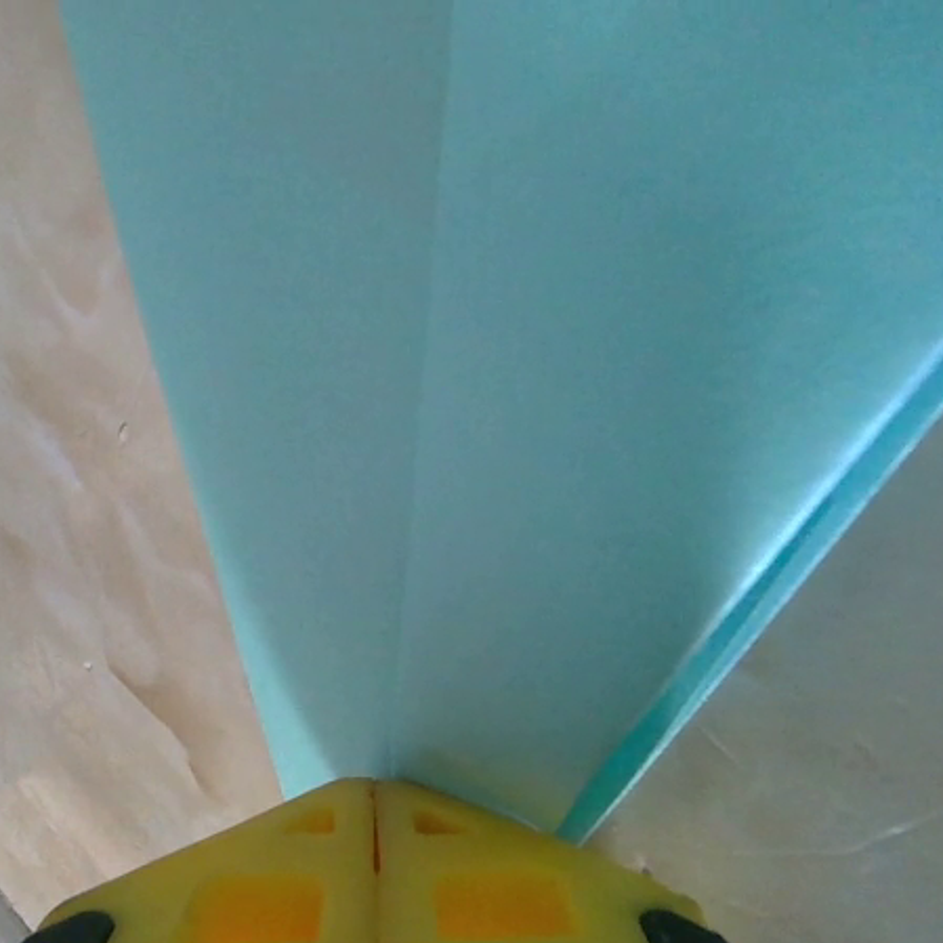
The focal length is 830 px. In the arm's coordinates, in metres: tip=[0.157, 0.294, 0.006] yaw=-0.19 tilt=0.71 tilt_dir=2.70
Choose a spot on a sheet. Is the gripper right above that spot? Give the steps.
Sheet: at (538, 379)
Where the gripper would land: (385, 817)
Gap right in the picture ~ 0.017 m
Gap up in the picture ~ 0.051 m
Picture right, in the arm's axes = (cos(yaw), sin(yaw)) = (cos(-0.19), sin(-0.19)) = (0.982, -0.189)
Picture up, in the arm's axes = (-sin(yaw), cos(yaw)) = (0.189, 0.982)
Move = gap right * picture right + gap up * picture up = 0.017 * (0.982, -0.189) + 0.051 * (0.189, 0.982) = (0.026, 0.047) m
Target = tip + move = (0.157, 0.294) + (0.026, 0.047) = (0.183, 0.341) m
Length of the move = sqrt(0.026**2 + 0.047**2) = 0.054 m
Lined up (within 0.02 m)? 0.054 >= 0.02, so no
